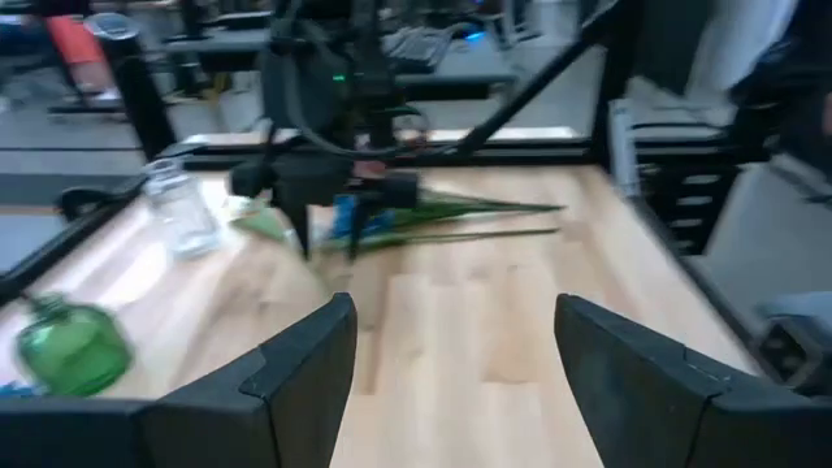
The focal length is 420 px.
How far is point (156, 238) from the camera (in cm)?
54.4
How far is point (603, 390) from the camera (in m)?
0.084
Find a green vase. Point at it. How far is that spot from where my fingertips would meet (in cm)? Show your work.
Where the fingertips would meet: at (458, 311), depth ≈ 11.0 cm
Green vase: at (73, 350), depth ≈ 33.2 cm
Forward = object depth - fingertip depth = 33.2 - 11.0 = 22.2 cm
Right of the fingertips ≈ -28.6 cm
Down from the fingertips ≈ 7.1 cm
Total distance = sqrt(forward^2 + right^2 + down^2) = sqrt(22.2^2 + (-28.6)^2 + 7.1^2) = 36.9 cm
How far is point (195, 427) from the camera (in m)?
0.042
